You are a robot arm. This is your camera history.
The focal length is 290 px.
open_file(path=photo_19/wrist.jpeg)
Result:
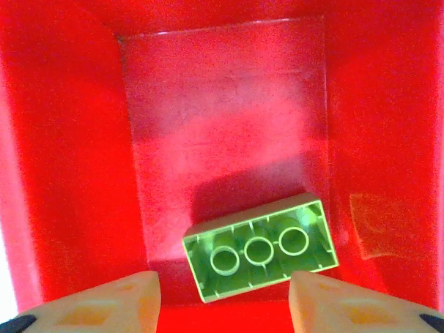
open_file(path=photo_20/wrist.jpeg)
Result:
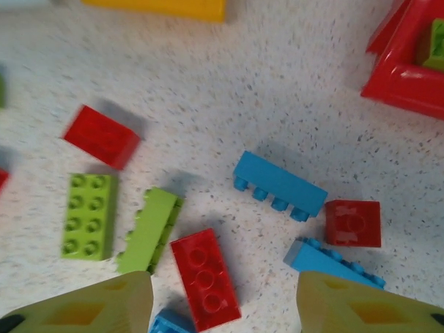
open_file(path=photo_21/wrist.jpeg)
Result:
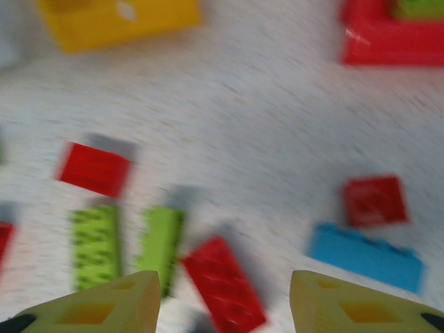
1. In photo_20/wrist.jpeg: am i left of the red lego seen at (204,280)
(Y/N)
N
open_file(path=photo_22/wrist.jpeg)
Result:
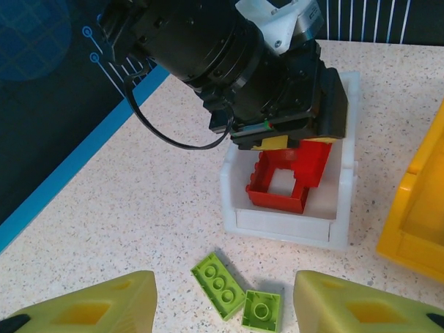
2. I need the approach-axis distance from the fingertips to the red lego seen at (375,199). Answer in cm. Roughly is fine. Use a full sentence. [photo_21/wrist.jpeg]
Measured along the approach axis, the fingertips are short of the red lego seen at (375,199) by 9 centimetres.
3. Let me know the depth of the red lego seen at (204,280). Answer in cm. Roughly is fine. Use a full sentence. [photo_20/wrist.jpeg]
The red lego seen at (204,280) appears at a camera distance of 20 centimetres.
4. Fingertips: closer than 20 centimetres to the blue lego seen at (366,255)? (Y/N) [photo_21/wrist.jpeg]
Y
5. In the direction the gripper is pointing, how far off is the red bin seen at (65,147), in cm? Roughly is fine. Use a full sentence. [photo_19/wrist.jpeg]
For the fingertips to be even with the red bin seen at (65,147), the arm must advance 2 centimetres.
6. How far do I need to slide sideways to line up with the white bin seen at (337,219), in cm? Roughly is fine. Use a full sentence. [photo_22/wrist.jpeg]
To line the gripper up with the white bin seen at (337,219), it needs to move 10 centimetres right.
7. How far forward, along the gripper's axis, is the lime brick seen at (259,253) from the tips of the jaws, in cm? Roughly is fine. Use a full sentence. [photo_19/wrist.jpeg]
The forward offset of the lime brick seen at (259,253) from the gripper's fingertips along the tool axis is 3 centimetres.
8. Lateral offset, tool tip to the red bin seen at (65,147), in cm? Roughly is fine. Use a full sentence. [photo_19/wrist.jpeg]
Laterally, the red bin seen at (65,147) lies away from the gripper tips by 5 centimetres left.
